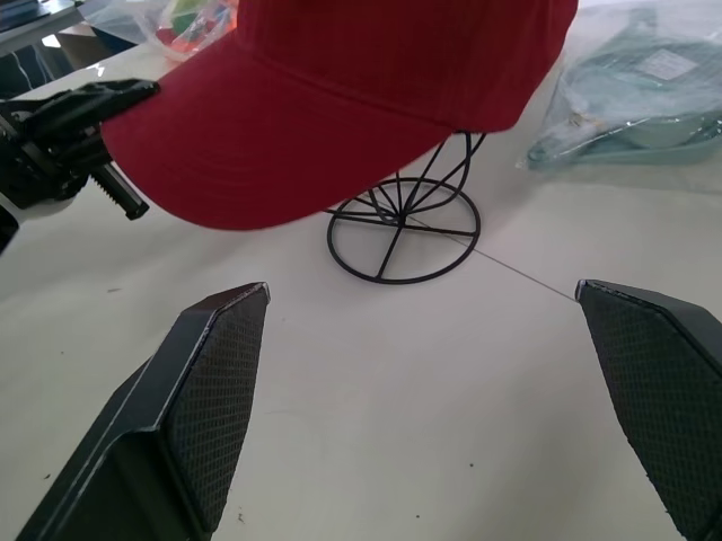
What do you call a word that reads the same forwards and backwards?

A palindrome

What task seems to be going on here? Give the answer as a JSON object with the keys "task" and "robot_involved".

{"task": "placing a hat on a wire stand or taking it off", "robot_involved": true}

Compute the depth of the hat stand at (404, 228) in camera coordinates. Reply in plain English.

369 mm.

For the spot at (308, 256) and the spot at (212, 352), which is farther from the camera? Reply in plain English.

It would be the spot at (308, 256).

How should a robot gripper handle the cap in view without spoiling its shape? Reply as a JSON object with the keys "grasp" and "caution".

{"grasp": "pinch the brim gently", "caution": "avoid crushing the soft crown or knocking over what holds it up"}

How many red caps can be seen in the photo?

One

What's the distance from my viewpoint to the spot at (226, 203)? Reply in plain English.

It's about 192 mm away.

